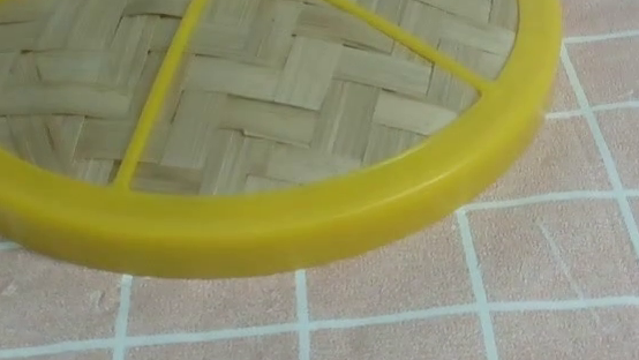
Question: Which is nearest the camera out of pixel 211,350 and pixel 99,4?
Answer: pixel 211,350

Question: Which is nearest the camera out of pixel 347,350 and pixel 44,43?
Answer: pixel 347,350

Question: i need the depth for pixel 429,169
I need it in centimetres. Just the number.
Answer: 29.5

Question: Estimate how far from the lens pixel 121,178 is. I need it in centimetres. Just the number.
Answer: 29.5

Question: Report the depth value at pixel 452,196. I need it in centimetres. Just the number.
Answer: 30.0

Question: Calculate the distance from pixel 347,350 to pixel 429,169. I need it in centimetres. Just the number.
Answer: 5.8

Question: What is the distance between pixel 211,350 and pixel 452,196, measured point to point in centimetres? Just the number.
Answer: 8.2

